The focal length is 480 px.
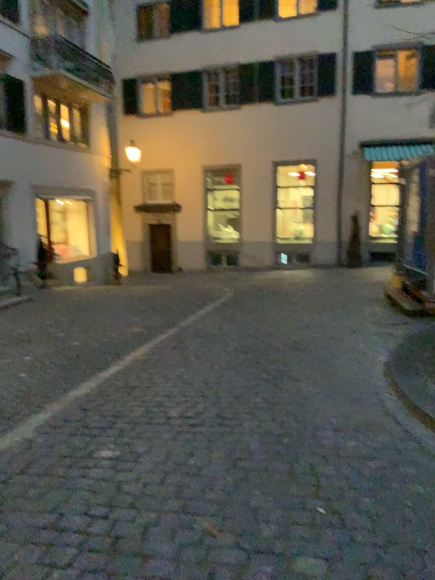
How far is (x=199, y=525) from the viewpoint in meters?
2.25

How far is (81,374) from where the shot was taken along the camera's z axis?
4.82m

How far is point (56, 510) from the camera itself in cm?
242

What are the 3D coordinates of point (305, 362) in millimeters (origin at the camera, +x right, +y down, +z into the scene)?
(892, 788, 4824)

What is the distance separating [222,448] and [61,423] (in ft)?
4.18

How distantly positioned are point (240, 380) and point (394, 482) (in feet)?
6.40

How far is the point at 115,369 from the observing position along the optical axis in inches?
194

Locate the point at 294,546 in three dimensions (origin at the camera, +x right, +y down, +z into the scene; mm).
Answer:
(339, 1139, 2096)

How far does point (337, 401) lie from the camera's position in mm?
3789

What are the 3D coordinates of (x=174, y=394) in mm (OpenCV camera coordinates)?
(-358, 940, 4102)

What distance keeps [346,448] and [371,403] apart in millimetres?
807

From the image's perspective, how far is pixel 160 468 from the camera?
110 inches

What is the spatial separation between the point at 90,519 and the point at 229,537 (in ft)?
2.25

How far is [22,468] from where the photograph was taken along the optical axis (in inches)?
113

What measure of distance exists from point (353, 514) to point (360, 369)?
2315 millimetres

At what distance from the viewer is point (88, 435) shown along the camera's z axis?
10.9 feet

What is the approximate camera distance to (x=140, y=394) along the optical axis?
4.13m
